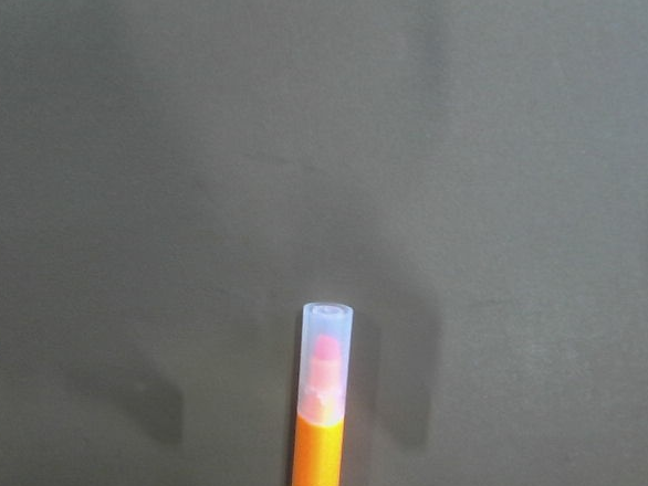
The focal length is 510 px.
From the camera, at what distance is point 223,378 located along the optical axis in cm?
17.4

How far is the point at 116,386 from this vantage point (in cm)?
17.4

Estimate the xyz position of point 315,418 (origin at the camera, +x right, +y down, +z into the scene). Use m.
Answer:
(-0.003, 0.056, 0.165)

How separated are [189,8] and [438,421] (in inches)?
6.13

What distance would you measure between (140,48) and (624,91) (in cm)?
15.0

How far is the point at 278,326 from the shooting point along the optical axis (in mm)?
171

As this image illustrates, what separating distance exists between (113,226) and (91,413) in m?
0.066

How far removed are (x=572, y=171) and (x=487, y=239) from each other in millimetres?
34

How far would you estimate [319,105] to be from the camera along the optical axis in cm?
16.0

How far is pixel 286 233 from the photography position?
166 millimetres

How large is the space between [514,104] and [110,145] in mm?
127

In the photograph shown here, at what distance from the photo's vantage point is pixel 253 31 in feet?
0.512

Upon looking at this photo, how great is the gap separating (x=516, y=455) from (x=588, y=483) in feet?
0.090

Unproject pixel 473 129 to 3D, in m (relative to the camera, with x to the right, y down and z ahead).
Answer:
(0.047, -0.035, 0.161)

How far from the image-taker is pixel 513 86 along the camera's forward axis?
159 mm

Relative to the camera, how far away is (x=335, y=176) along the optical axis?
0.163m

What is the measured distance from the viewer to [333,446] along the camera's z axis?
16.8 cm

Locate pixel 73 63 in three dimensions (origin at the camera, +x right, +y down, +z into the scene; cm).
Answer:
(-7.7, -5.6, 15.8)
